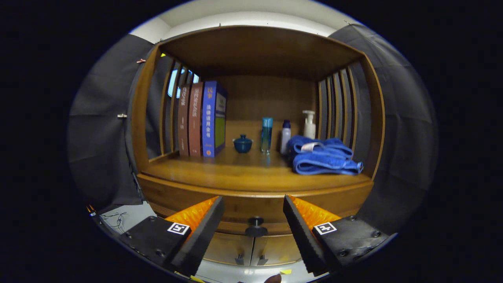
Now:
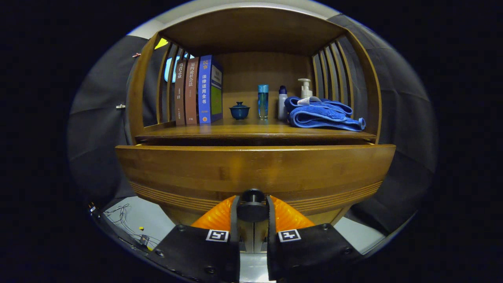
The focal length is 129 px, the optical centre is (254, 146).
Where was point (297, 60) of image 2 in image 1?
[303, 86]
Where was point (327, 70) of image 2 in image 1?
[333, 99]
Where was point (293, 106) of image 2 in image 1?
[296, 152]
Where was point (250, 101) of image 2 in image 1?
[253, 132]
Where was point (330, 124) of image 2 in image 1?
[330, 170]
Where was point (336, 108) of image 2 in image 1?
[338, 153]
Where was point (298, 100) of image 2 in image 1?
[302, 146]
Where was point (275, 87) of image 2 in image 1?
[279, 118]
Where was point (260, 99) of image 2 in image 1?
[263, 132]
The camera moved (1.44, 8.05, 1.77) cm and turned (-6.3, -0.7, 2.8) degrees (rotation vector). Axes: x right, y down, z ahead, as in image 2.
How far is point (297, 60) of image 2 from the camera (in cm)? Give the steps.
In image 1: (303, 86)
Lens distortion: too large to triangulate
Depth by eye ≈ 43.2 cm
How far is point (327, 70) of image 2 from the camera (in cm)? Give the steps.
In image 1: (333, 99)
Lens distortion: too large to triangulate
Depth by eye ≈ 34.1 cm
